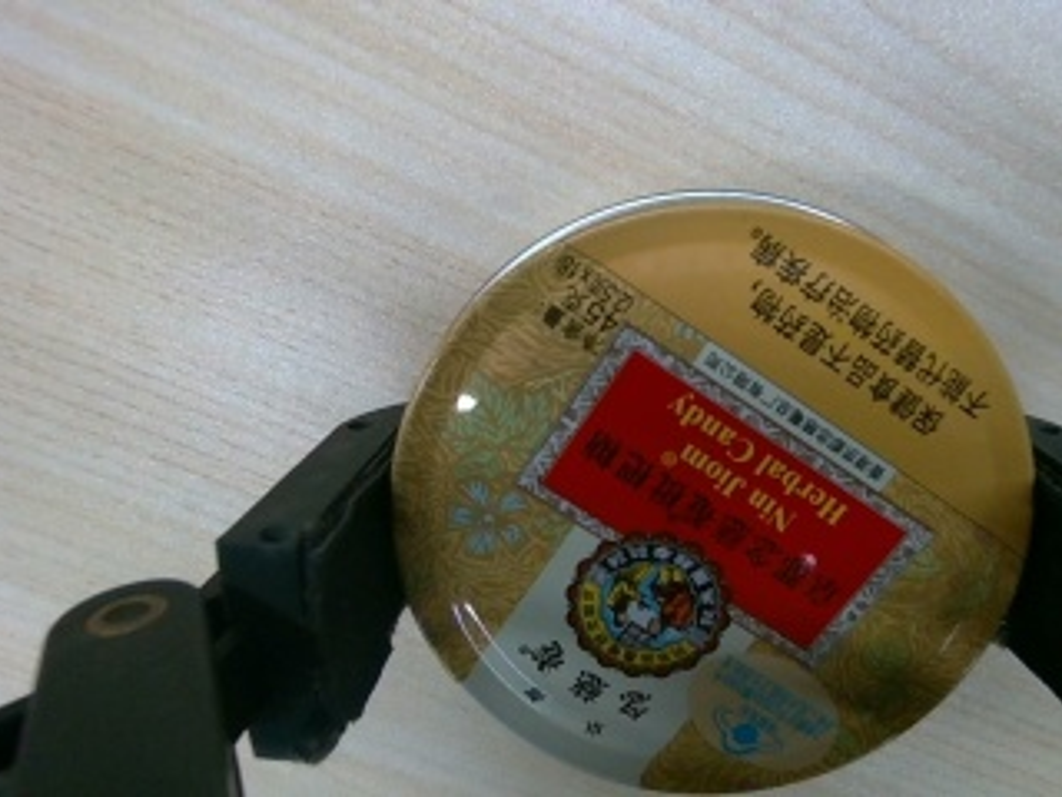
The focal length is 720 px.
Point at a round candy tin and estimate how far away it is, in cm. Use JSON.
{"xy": [711, 463], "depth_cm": 6.7}
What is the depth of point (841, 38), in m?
0.09
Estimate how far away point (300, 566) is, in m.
0.06
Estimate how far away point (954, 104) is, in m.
0.09
